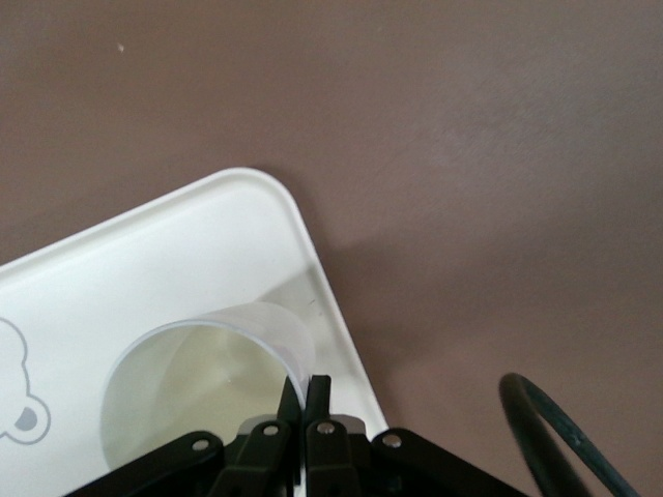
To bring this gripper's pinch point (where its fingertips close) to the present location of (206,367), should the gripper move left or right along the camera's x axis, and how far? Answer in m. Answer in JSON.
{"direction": "left", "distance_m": 0.052}

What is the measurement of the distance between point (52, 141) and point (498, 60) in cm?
25.7

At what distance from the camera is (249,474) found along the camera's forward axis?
0.090 meters

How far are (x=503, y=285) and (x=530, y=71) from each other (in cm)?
11.8

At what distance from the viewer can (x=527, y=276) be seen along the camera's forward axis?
0.225 m

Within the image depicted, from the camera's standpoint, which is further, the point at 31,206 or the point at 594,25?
the point at 31,206

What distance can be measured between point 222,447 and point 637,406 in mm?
238

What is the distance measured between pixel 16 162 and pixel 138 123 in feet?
0.253

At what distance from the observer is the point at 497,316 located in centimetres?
22.7

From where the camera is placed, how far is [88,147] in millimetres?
230

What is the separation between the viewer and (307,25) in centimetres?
22.0

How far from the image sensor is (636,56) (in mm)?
214

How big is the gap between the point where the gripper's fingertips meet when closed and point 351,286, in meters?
0.079

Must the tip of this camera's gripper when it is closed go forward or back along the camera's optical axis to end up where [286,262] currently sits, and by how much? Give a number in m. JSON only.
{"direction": "forward", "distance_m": 0.061}

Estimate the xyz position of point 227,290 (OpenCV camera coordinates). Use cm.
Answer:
(-6.1, 2.3, 22.8)

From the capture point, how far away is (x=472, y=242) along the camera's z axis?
0.738 feet

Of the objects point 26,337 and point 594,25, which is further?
point 26,337

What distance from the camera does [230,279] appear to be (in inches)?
8.94

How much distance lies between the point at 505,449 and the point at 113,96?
1.002 feet

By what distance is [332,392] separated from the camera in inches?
9.05

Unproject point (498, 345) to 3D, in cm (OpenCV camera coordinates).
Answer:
(9.4, 5.5, 22.9)

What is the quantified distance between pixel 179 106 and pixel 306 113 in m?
0.072

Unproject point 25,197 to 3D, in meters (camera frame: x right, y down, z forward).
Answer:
(-0.181, -0.031, 0.233)

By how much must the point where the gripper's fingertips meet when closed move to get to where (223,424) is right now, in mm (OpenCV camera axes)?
(-42, 23, 26)
